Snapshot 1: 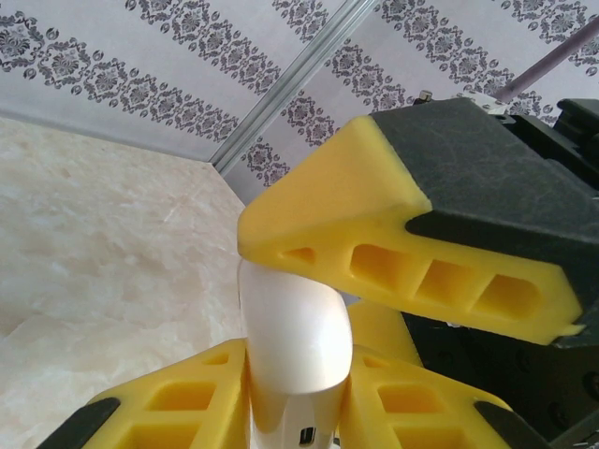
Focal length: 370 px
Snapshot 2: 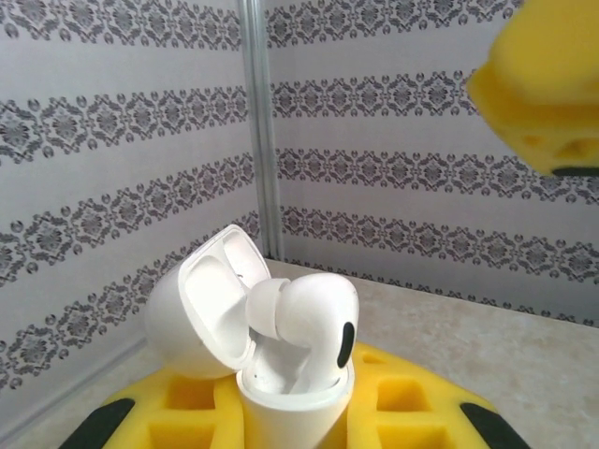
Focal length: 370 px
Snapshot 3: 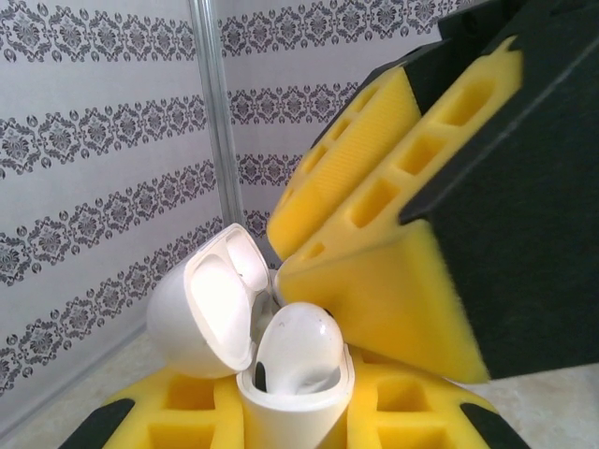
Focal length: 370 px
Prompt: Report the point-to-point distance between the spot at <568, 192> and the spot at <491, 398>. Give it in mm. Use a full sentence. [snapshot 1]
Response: The distance from the spot at <568, 192> to the spot at <491, 398> is 38 millimetres.

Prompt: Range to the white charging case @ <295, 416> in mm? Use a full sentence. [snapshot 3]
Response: The white charging case @ <295, 416> is at a depth of 57 millimetres.

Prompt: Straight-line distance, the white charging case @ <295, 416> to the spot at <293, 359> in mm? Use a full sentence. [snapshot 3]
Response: Taking depth into account, the white charging case @ <295, 416> and the spot at <293, 359> are 9 millimetres apart.

